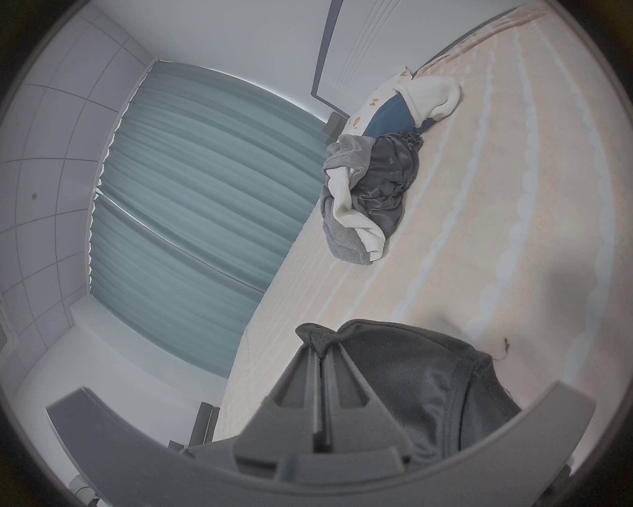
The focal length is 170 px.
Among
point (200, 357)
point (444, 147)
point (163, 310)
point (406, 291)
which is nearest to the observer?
point (406, 291)

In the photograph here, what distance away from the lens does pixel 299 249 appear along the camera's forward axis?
2.935 ft

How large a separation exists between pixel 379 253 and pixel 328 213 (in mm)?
132

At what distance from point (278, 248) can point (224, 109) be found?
4.606 feet

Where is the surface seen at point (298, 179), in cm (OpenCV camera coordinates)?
(-15.3, -66.0, 143.2)

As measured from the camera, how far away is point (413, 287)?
166mm

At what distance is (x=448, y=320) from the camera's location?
11.4 centimetres

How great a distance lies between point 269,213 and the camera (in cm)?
147.0

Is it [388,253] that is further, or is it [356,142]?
[356,142]

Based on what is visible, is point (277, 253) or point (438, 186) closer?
point (438, 186)

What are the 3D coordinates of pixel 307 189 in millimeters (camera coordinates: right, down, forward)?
(-81, -571, 1471)

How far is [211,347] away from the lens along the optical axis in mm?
1747

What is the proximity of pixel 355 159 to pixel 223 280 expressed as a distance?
1.700 metres

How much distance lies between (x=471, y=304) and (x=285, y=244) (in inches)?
60.17

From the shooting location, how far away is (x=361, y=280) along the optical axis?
0.262 metres

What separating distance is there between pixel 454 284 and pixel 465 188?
0.376ft

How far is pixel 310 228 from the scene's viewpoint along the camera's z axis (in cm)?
93.3

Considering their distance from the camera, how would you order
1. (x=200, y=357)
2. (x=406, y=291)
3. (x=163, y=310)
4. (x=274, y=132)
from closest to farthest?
(x=406, y=291), (x=274, y=132), (x=163, y=310), (x=200, y=357)

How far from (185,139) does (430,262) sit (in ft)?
6.400

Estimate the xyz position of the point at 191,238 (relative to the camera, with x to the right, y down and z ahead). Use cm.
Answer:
(-119.2, -14.6, 140.3)

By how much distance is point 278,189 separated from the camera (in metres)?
1.429

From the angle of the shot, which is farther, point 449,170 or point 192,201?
point 192,201

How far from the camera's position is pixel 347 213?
249 millimetres
